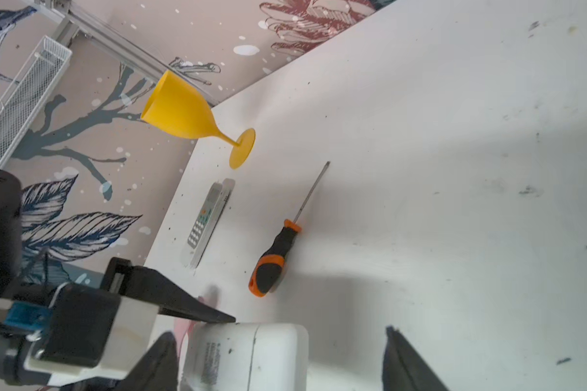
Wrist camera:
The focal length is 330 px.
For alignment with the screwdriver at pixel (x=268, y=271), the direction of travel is left.
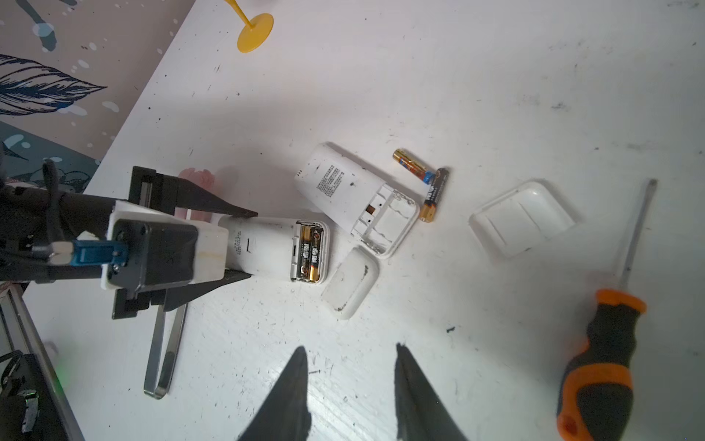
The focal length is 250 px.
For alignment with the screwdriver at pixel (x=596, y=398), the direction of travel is right.
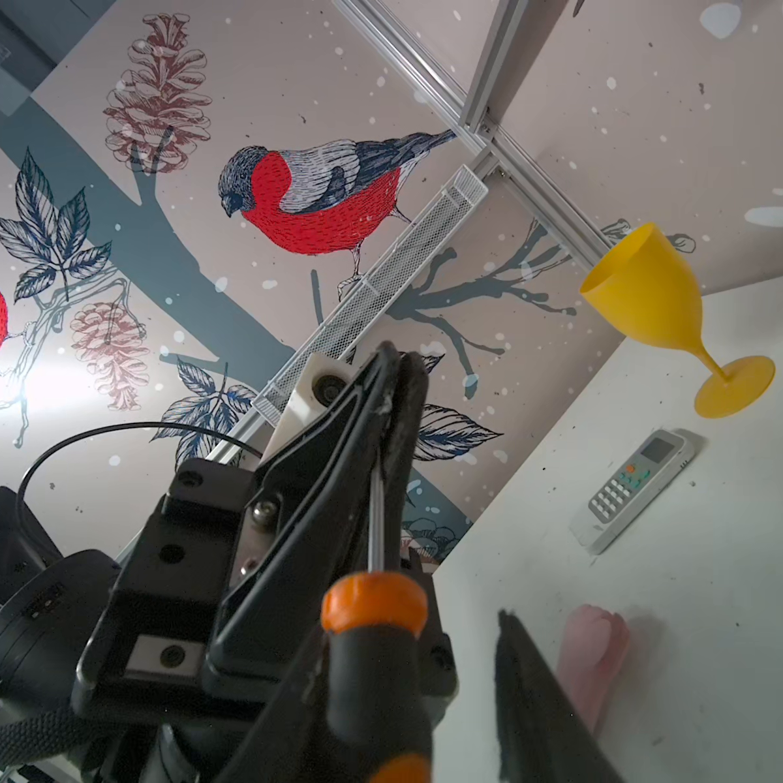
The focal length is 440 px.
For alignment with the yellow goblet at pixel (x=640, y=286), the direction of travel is right.
